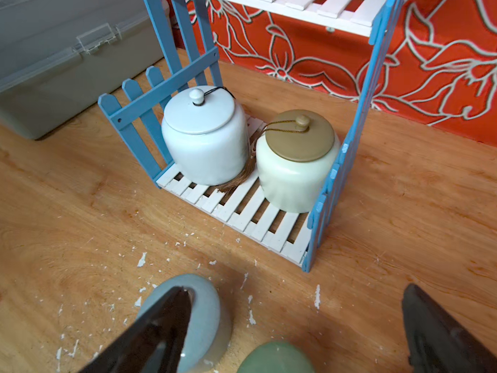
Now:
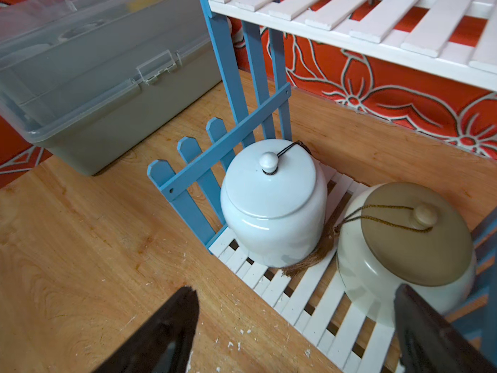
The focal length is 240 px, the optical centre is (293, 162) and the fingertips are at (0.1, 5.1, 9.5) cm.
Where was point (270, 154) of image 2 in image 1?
[198, 89]
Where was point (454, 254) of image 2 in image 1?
[320, 142]
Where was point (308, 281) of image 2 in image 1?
[238, 194]
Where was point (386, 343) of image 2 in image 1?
[292, 222]
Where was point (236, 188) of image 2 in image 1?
[172, 115]
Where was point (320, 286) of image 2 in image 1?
[246, 196]
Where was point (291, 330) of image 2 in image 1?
[226, 228]
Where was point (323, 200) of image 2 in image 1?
[242, 125]
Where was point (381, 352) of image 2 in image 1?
[288, 228]
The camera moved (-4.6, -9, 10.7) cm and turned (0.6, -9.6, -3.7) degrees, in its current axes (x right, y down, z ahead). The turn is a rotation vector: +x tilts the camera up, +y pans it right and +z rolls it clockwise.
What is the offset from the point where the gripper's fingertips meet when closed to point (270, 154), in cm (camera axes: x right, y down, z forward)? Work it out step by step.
In image 1: (198, 89)
Lens distortion: small, but non-square pixels can throw off triangulation
Depth by eye ~ 24.8 cm
Right of the camera = (x - centre x) * depth / focal length = (270 - 293) * 24.8 / 240 = -2.4 cm
Down from the camera = (y - centre y) * depth / focal length = (154 - 162) * 24.8 / 240 = -0.8 cm
From the fingertips = (right, down, depth) - fingertips = (-2.4, -0.8, 24.8) - (0.1, 5.1, 9.5) = (-2.5, -5.9, 15.3) cm
Between the fingers? no
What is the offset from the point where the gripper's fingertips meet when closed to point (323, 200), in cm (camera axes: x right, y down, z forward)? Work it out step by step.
In image 1: (242, 125)
Lens distortion: small, but non-square pixels can throw off triangulation
Depth by eye ~ 26.2 cm
Right of the camera ~ 3.2 cm
Down from the camera ~ 3.9 cm
From the fingertips = (right, down, depth) - fingertips = (3.2, 3.9, 26.2) - (0.1, 5.1, 9.5) = (3.1, -1.2, 16.7) cm
Between the fingers? no
